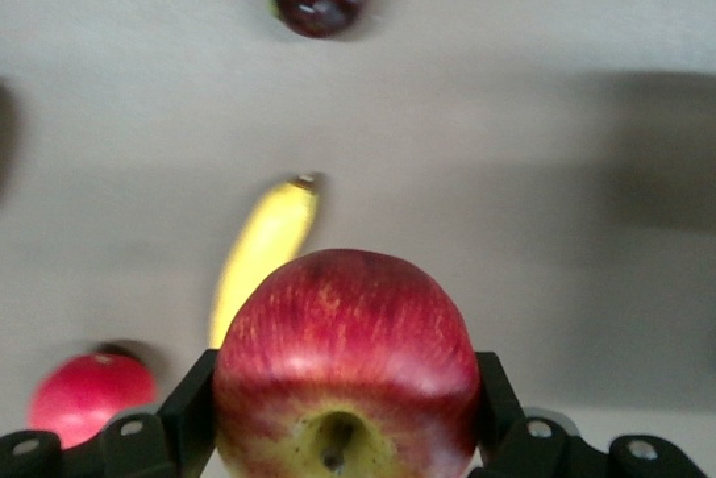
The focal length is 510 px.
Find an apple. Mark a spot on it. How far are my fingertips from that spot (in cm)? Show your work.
Where the fingertips would meet: at (349, 386), depth ≈ 16.4 cm
Apple: at (346, 385), depth ≈ 11.3 cm
Ahead = object depth − fingertip depth = 11.3 − 16.4 = -5.1 cm
Right of the fingertips ≈ 0.3 cm
Down from the fingertips ≈ -2.0 cm
Straight-line distance = √(ahead² + right² + down²) = √((-5.1)² + 0.3² + (-2.0)²) = 5.5 cm
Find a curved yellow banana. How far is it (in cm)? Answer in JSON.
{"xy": [270, 240], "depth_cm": 32.9}
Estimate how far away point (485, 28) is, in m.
0.33
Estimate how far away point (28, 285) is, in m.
0.38
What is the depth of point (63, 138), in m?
0.35
